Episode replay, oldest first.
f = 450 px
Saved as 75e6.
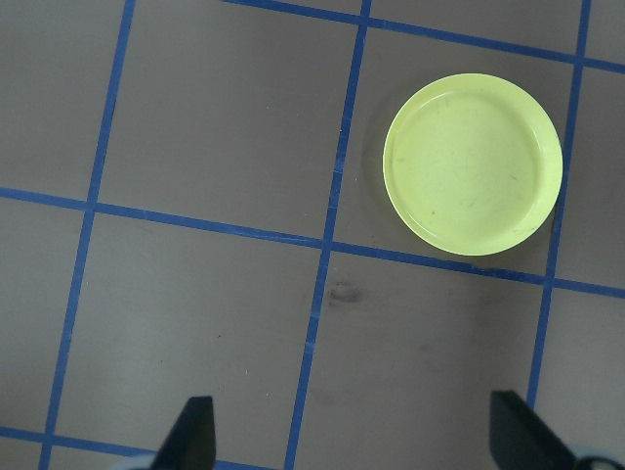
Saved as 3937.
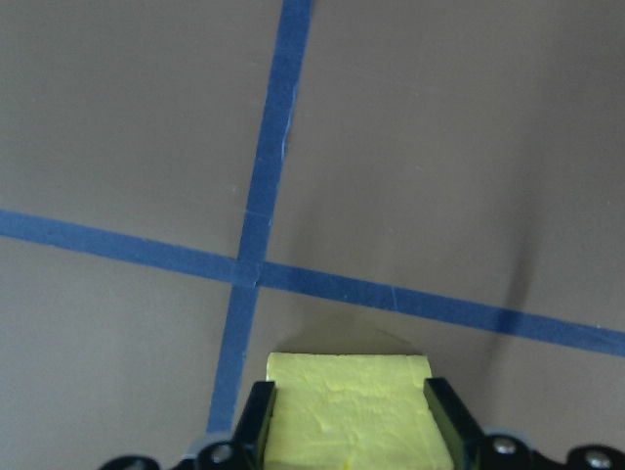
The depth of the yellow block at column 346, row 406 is 0.143 meters.
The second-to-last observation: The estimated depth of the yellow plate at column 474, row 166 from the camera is 0.471 meters.
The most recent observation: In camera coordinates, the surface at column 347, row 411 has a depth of 0.140 meters.
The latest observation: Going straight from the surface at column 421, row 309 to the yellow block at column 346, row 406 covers 0.049 meters.
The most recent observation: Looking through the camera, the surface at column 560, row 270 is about 0.168 meters away.
